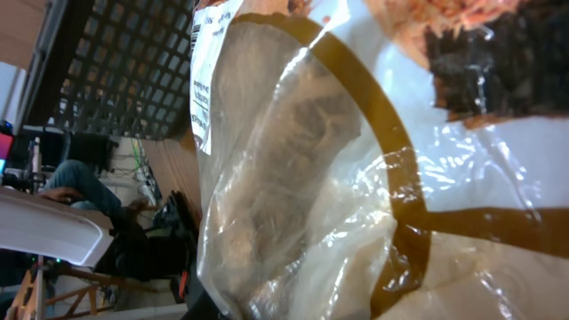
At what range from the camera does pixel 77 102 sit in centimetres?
48.4

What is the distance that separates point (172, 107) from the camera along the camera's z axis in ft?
1.95

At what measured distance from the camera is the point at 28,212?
1.096 ft

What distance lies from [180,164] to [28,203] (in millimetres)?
325

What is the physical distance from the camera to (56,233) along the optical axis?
1.158 feet

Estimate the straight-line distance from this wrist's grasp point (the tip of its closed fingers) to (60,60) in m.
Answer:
0.50

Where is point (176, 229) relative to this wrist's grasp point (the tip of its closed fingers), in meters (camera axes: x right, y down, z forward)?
(-0.195, 0.097, 0.438)

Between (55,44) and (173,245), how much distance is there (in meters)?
0.35

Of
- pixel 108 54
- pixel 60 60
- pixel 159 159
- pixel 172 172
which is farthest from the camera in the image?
pixel 159 159

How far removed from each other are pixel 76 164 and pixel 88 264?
2.02 metres

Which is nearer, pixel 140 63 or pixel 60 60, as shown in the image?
pixel 60 60

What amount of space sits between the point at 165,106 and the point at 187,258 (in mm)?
304

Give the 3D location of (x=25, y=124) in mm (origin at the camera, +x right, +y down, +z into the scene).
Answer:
(-385, -51, 429)

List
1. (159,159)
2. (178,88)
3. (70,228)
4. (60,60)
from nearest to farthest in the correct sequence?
1. (70,228)
2. (60,60)
3. (178,88)
4. (159,159)

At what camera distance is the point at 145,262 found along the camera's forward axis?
431mm

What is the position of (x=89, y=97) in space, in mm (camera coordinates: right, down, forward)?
(-330, -105, 490)

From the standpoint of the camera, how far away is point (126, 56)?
486 mm

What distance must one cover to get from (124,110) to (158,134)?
3.58 inches

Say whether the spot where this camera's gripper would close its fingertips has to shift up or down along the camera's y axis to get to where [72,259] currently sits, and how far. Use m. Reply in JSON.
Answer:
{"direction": "down", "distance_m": 0.095}

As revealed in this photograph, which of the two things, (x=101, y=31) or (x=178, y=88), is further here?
(x=178, y=88)

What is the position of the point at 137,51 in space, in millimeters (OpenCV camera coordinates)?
(-247, -184, 490)

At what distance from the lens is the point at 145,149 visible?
816 millimetres

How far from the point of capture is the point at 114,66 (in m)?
0.48

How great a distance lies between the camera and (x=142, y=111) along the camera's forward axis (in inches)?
22.26

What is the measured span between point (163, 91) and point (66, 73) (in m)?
0.16

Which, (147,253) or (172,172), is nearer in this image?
(147,253)
